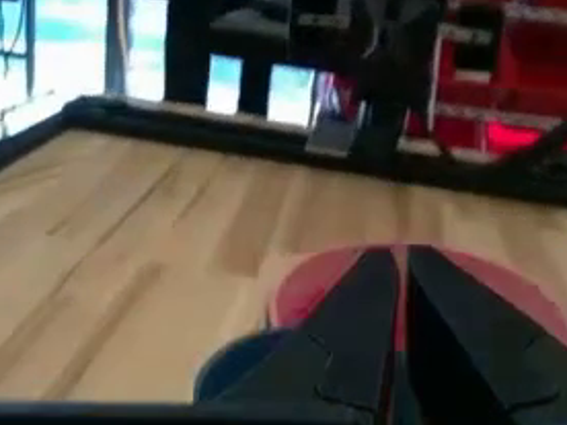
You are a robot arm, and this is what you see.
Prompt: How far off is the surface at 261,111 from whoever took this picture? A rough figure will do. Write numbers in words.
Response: One hundred fifteen centimetres

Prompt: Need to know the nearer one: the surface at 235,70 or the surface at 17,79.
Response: The surface at 235,70

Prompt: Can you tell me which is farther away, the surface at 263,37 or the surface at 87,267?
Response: The surface at 263,37

